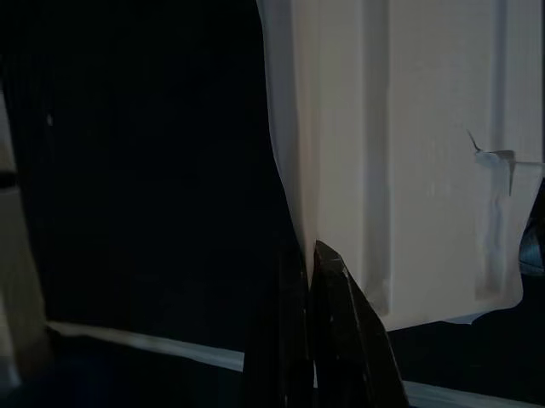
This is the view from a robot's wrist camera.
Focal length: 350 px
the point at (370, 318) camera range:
76 mm.
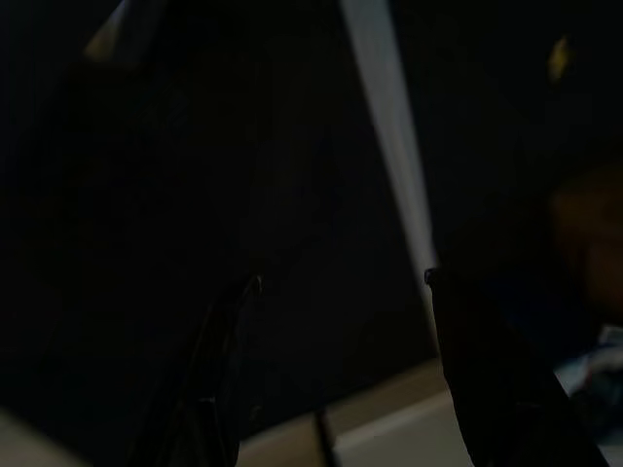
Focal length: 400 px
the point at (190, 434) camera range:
66 mm.
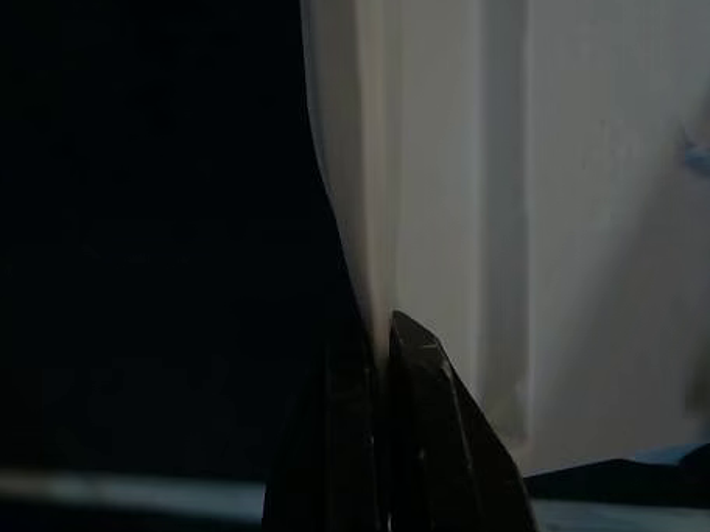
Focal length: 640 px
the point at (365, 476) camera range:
73 mm.
